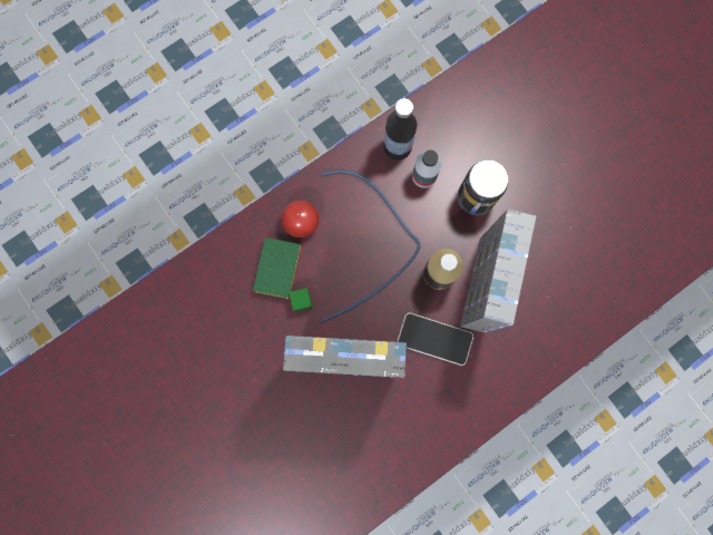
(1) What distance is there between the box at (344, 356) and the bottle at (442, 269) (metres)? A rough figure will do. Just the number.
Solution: 0.3
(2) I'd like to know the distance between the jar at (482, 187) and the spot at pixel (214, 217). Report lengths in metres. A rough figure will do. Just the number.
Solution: 1.0
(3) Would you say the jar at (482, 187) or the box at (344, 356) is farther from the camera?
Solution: jar
